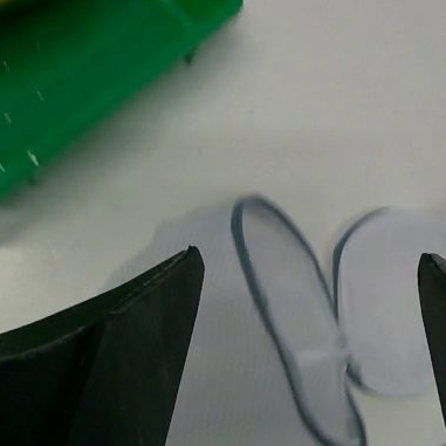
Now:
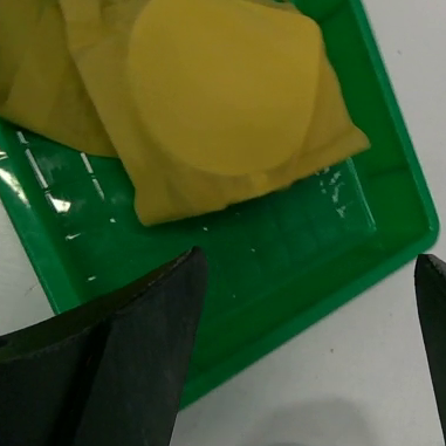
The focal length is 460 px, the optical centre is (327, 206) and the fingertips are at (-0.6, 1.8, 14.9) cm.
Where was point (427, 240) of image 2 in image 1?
[232, 5]
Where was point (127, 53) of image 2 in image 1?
out of view
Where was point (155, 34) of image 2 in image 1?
out of view
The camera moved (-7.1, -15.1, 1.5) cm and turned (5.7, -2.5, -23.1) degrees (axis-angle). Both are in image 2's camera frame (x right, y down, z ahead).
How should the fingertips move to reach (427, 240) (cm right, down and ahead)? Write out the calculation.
In image 1: (232, 5)
Lens distortion: small
Without the rotation = (232, 5) rotated by (-5.7, 2.5, 23.1) degrees = (329, 41)
Disparity in y = 41 - 240 = -199 px
Pixels from centre = 41 - 206 = -165 px
Depth = (focal length * move down - pixels from centre * move ahead) / disparity = (460 * (-15.1) - (-165) * 1.5) / (-199) = (-6946 - (-247.5)) / (-199) = -6698.5 / (-199) = 33.7 cm
Right of the camera = (x - centre x) * depth / focal length = (427 - 327) * 33.7 / 460 = 7.3 cm
Down from the camera = (y - centre y) * depth / focal length = (240 - 206) * 33.7 / 460 = 2.5 cm
Offset = (right, down, depth) - fingertips = (7.3, 2.5, 33.7) - (-0.6, 1.8, 14.9) = (7.9, 0.7, 18.8) cm
If I closed now, would that point be between the fingertips? no
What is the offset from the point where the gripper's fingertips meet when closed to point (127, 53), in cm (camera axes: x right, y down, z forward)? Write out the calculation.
In image 1: out of view, so can't triangulate
Depth ≈ 25.8 cm
Right of the camera ≈ -11.4 cm
Down from the camera ≈ -8.7 cm
Offset = (right, down, depth) - fingertips = (-11.4, -8.7, 25.8) - (-0.6, 1.8, 14.9) = (-10.8, -10.5, 10.9) cm
If I closed now, would that point be between the fingertips? no
